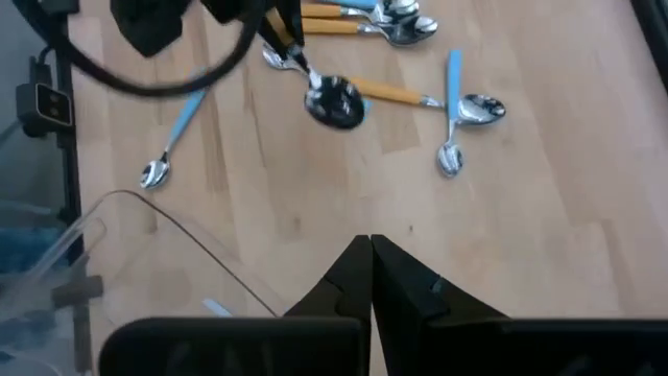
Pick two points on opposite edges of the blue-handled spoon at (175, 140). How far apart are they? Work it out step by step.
Actual size ≈ 13.6 cm
Edge pixels: (146, 188), (205, 95)
Size in the image = √((205 − 146)² + (188 − 95)²) = 110 px
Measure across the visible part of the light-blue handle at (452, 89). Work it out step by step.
Actual size ≈ 8.8 cm
Edge pixels: (451, 120), (455, 50)
Size in the image = √((455 − 451)² + (120 − 50)²) = 70 px
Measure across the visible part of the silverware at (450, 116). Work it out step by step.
Actual size ≈ 15.4 cm
Edge pixels: (450, 52), (450, 177)
Size in the image = 177 − 52 = 125 px
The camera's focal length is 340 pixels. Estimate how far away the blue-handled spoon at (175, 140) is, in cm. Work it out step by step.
Distance from the camera = focal length × actual size / size in the image = 340 × 13.6 / 110 = 42.0 cm
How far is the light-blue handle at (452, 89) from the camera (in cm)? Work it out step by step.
Distance from the camera = focal length × actual size / size in the image = 340 × 8.8 / 70 = 42.7 cm
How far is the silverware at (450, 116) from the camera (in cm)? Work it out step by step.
Distance from the camera = focal length × actual size / size in the image = 340 × 15.4 / 125 = 41.9 cm
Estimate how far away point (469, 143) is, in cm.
39.8
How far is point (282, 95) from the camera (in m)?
0.42
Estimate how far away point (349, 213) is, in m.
0.39
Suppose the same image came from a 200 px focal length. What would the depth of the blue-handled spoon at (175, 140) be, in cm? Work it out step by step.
Distance from the camera = focal length × actual size / size in the image = 200 × 13.6 / 110 = 24.7 cm
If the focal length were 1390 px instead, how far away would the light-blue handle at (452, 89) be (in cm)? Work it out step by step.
Distance from the camera = focal length × actual size / size in the image = 1390 × 8.8 / 70 = 174.7 cm
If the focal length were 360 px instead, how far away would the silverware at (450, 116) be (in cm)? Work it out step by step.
Distance from the camera = focal length × actual size / size in the image = 360 × 15.4 / 125 = 44.4 cm
